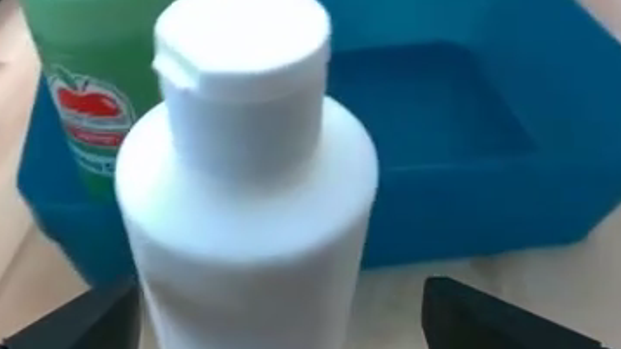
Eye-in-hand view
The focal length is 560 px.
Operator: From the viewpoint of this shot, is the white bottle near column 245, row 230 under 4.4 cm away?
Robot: No.
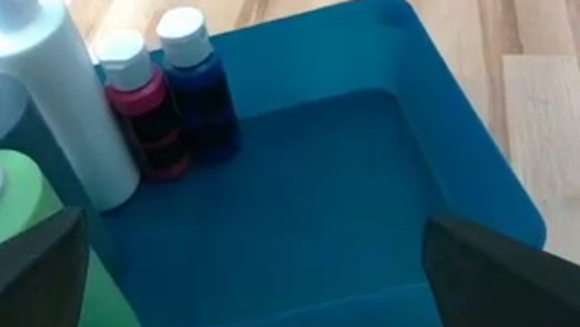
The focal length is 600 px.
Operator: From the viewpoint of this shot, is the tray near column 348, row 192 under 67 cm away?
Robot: Yes.
